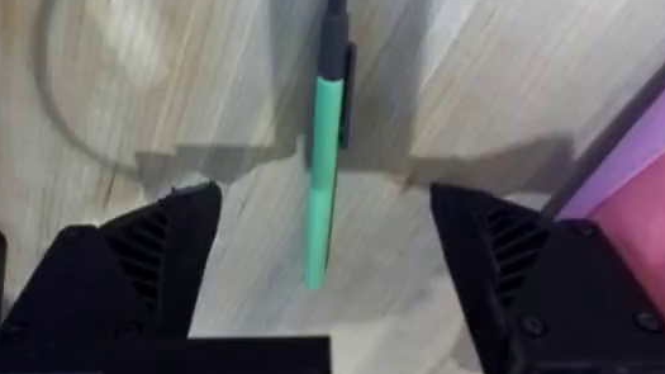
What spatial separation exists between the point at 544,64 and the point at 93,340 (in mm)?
169

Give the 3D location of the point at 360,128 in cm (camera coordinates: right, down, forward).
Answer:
(1.1, -2.4, 19.2)

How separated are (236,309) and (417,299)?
0.099m

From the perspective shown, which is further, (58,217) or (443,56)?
(58,217)

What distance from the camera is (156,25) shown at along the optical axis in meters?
0.174

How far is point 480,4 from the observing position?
162 millimetres

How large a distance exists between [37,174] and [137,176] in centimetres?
4.9

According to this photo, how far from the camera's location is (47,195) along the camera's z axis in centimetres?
22.3

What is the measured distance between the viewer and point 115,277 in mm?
128

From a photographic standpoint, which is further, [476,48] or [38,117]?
[38,117]

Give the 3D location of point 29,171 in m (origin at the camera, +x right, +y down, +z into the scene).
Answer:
(-0.143, -0.007, 0.215)

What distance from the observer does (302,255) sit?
233 millimetres

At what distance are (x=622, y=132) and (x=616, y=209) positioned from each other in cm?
3.4

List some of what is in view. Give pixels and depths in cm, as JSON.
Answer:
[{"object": "green pen", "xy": [323, 152], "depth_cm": 19.1}, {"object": "table", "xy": [166, 71], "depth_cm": 18.3}]

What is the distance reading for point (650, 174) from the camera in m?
0.163

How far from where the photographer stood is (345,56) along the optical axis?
0.560 ft

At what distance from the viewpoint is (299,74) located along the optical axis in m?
0.181
